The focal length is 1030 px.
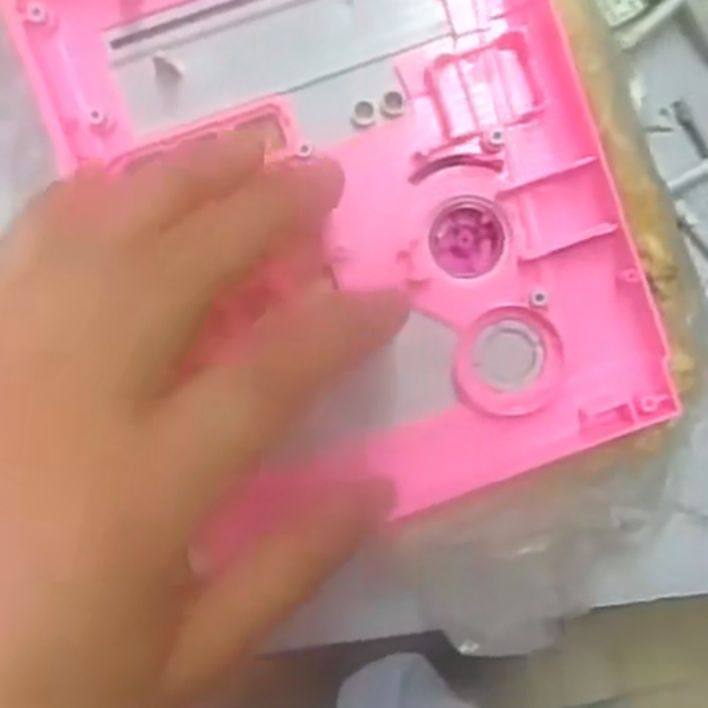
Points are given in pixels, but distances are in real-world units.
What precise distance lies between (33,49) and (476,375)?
0.471 ft

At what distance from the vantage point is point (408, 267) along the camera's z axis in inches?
11.01

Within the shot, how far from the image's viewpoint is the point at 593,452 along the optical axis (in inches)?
11.05

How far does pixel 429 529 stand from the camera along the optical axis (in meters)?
0.285

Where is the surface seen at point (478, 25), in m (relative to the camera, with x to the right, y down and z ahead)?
(0.035, -0.089, 0.275)

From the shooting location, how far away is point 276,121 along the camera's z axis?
27.7 centimetres

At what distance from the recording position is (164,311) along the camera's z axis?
0.223 m

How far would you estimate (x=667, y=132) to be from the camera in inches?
12.10

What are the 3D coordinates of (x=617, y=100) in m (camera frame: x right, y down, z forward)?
(0.072, -0.069, 0.272)

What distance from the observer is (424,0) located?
27.6 cm

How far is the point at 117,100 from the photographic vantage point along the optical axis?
0.279m

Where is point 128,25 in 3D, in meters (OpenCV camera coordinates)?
(-0.059, -0.087, 0.278)

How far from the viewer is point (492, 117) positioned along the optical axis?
276mm
